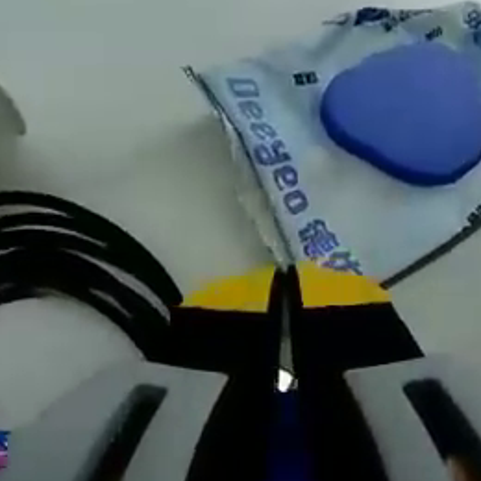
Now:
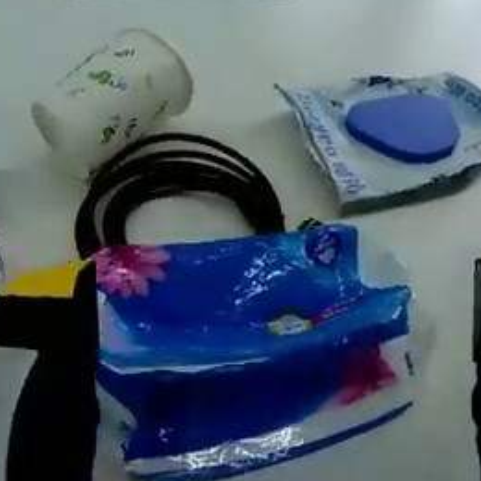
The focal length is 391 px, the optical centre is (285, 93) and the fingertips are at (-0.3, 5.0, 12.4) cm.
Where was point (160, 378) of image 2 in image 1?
out of view
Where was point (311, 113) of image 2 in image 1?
[258, 117]
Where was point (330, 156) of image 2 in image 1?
[293, 214]
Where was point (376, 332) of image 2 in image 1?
out of view
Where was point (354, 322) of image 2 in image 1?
out of view
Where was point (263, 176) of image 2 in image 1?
[145, 252]
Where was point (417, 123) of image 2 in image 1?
[434, 104]
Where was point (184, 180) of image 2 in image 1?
[23, 274]
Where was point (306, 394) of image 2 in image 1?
out of view
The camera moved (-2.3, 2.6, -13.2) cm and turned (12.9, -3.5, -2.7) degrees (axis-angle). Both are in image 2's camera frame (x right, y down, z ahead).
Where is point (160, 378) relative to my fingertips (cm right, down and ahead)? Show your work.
Same point in image 1: out of view, so can't triangulate
Estimated depth ≈ 10.7 cm
Right of the camera ≈ -4.5 cm
Down from the camera ≈ 10.2 cm
From the fingertips = (right, down, depth) − fingertips = (-4.5, 10.2, 10.7) − (-0.3, 5.0, 12.4) = (-4.2, 5.2, -1.7) cm
Would the fingertips close on that exact spot? no
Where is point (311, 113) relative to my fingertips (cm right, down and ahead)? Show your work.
Same point in image 1: (258, 117)
Lens distortion: small
Without the rotation = (258, 117) rotated by (-12.9, 3.5, 2.7) degrees = (278, 207)
Shift in y = 207 − 113 = 94 px
Pixels from centre = 207 − 93 = 114 px
Depth = (focal length × move down − pixels from centre × move ahead) / shift = (391 × 2.6 − 114 × (-13.2)) / 94 = (1016.6 − (-1504.8)) / 94 = 2521.4 / 94 = 26.8 cm
Right of the camera = (x − centre x) × depth / focal length = (311 − 285) × 26.8 / 391 = 1.8 cm
Down from the camera = (y − centre y) × depth / focal length = (113 − 93) × 26.8 / 391 = 1.4 cm
From the fingertips = (right, down, depth) − fingertips = (1.8, 1.4, 26.8) − (-0.3, 5.0, 12.4) = (2.1, -3.6, 14.4) cm
Would the fingertips close on that exact spot? no
